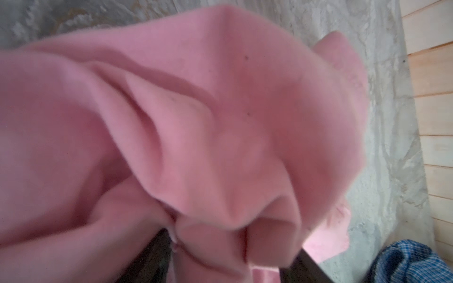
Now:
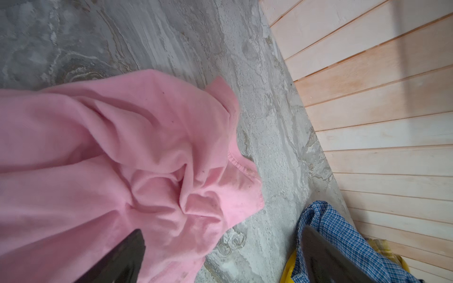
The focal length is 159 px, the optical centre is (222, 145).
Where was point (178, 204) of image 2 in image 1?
[236, 281]
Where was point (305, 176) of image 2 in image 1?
[394, 201]
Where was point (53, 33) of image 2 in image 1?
out of view
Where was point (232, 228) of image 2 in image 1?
hidden
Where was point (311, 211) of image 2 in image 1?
[398, 253]
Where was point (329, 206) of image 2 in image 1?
[432, 254]
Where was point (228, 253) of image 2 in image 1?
out of view
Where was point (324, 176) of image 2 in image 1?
[418, 201]
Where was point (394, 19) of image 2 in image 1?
out of view
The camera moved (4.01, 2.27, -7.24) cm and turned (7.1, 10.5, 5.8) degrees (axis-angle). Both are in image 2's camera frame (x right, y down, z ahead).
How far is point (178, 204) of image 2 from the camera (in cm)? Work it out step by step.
Match in image 1: (236, 281)
Lens distortion: small, but non-square pixels can throw off triangulation
Estimated depth ≈ 14.3 cm
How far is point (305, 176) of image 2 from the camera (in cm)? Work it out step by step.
Match in image 1: (394, 201)
Lens distortion: small
Corrected for the turn = (394, 201) rotated by (-7.1, -10.5, -5.8) degrees = (351, 199)
Shift in x = 351 - 305 = 46 px
Pixels from centre = 351 - 222 = 129 px
Depth = (focal length × move right - pixels from centre × move ahead) / shift = (159 × 4.01 - 129 × (-7.24)) / 46 = (637.59 - (-933.96)) / 46 = 1571.55 / 46 = 34.2 cm
